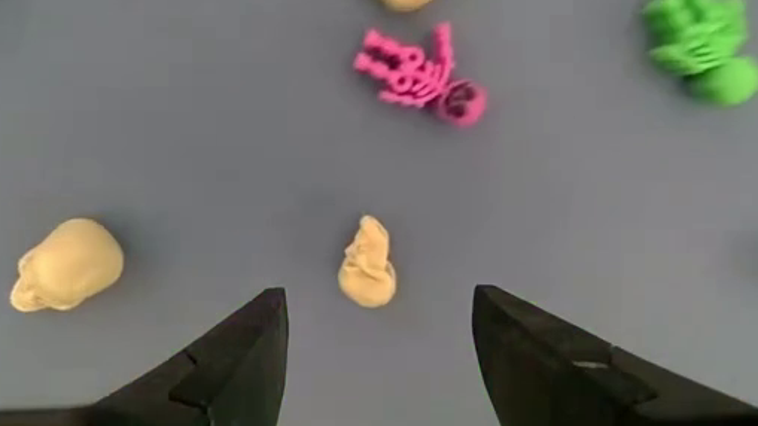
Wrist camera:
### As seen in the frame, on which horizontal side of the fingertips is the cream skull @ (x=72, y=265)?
Left

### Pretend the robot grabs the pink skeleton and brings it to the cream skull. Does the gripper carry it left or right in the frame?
Left

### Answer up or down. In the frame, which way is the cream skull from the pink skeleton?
Down

